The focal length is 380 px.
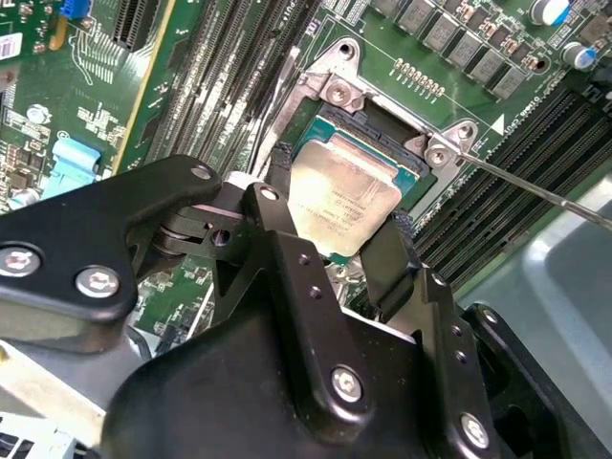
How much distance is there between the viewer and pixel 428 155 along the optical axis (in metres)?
0.146

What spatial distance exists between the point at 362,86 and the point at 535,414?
112 mm

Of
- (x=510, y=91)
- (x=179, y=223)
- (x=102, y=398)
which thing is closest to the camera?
(x=102, y=398)

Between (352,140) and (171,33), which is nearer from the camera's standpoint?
(171,33)

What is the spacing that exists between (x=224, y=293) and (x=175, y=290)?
0.112 metres

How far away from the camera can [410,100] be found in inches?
5.56

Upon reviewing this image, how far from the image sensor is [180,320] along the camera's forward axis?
21.9 centimetres

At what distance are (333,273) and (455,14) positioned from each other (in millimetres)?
115

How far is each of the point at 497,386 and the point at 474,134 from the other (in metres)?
0.093

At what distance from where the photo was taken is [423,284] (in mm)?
115

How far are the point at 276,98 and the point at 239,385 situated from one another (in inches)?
4.34

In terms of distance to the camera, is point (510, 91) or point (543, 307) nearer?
point (510, 91)

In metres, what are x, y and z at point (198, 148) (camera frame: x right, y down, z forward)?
(-0.043, -0.032, 0.154)

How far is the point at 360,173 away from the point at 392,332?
65mm

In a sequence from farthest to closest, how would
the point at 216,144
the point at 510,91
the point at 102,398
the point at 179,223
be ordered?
the point at 216,144 → the point at 510,91 → the point at 179,223 → the point at 102,398

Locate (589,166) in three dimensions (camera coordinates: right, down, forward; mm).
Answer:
(114, -24, 150)

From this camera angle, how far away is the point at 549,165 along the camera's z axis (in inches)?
5.97

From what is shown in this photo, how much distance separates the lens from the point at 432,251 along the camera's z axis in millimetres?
179

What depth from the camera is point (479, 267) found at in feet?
0.600

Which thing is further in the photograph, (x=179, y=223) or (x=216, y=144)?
(x=216, y=144)

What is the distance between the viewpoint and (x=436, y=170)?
0.155 metres

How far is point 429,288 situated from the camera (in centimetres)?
11.2

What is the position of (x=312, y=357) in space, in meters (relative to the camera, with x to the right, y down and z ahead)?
(0.001, 0.021, 0.063)
